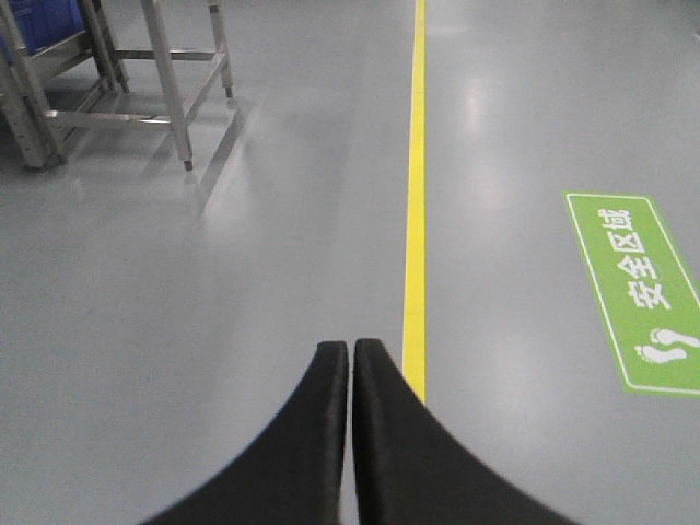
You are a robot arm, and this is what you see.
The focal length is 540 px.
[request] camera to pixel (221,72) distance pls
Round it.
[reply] About 2.3 m.
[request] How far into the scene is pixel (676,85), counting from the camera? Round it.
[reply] It's about 2.4 m away.
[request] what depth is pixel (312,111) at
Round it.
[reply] 2.3 m from the camera.
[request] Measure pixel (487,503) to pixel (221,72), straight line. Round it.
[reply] About 2.4 m apart.
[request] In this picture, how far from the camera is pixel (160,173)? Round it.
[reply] About 1.9 m.
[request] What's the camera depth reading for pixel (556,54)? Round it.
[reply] Maybe 2.7 m.
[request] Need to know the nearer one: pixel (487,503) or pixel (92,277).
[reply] Pretty sure it's pixel (487,503).
